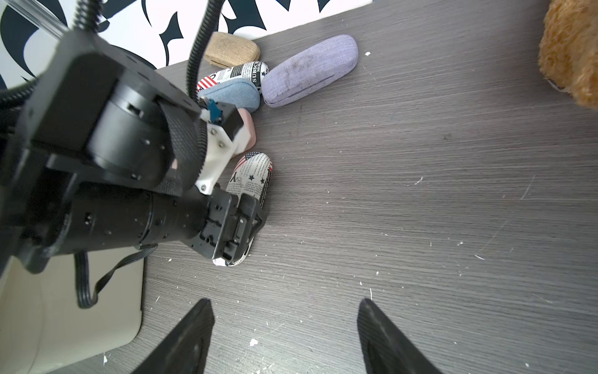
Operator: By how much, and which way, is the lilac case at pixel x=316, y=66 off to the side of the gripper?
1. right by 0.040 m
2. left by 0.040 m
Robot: 1.
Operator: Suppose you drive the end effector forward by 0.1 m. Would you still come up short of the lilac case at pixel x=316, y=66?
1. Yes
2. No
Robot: 1.
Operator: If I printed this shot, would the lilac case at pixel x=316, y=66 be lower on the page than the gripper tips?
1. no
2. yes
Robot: 1.
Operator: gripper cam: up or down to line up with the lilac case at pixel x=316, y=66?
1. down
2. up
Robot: 2.
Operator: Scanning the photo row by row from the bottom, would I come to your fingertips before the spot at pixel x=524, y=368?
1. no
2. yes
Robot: 1.
